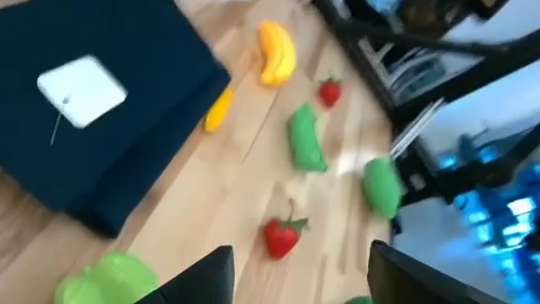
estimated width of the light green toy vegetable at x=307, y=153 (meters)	0.030
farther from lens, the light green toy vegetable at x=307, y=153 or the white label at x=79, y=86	light green toy vegetable
